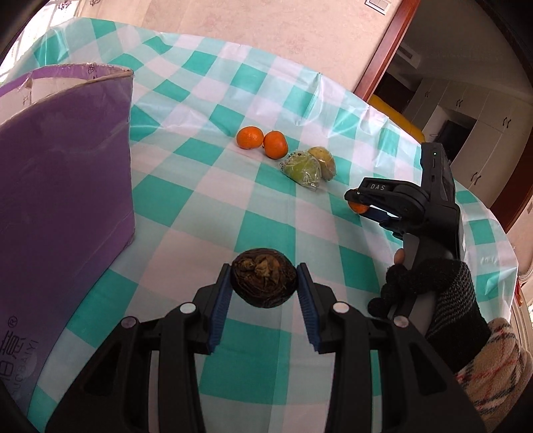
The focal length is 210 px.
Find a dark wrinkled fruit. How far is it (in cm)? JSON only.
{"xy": [263, 275], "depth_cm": 10.7}
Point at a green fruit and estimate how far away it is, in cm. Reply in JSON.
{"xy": [324, 157], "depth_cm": 30.3}
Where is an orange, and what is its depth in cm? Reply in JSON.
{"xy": [274, 143], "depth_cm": 30.1}
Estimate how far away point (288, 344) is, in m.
0.127
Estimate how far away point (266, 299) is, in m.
0.105
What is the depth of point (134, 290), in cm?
11.1
